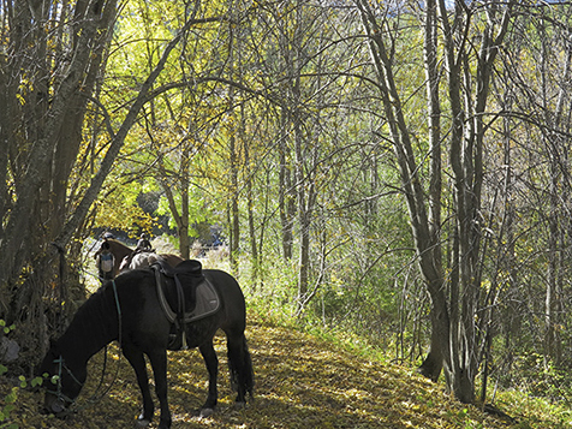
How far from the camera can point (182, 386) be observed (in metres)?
6.56

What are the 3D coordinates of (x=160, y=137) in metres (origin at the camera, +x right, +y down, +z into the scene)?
(-2.02, -1.23, 9.21)

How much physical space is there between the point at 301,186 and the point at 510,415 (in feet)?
13.5

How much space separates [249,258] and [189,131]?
860 cm

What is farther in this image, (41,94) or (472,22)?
(472,22)

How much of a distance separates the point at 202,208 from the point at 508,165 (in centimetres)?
1661

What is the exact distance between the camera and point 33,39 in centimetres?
568

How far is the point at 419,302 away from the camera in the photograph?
22.6 feet

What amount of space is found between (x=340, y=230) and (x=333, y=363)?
2290 mm

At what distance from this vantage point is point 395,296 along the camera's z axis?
14.2 m

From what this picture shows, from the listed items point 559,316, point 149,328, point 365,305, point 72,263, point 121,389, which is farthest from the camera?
point 365,305

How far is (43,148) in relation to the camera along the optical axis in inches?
208

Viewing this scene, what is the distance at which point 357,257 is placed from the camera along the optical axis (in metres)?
10.2

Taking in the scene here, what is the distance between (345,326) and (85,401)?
8.17 m

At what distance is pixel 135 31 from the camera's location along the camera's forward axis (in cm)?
1228

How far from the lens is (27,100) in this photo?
5922mm

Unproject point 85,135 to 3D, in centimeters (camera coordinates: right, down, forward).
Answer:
(-294, -117, 842)

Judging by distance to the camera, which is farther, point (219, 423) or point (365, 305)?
point (365, 305)

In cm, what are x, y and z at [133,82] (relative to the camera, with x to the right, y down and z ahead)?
(-260, -226, 984)

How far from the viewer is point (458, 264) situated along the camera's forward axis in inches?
247

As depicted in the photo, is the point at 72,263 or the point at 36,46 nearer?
the point at 36,46

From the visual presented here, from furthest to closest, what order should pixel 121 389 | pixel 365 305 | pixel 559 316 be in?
pixel 365 305, pixel 559 316, pixel 121 389

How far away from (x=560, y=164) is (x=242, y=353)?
11.5 feet
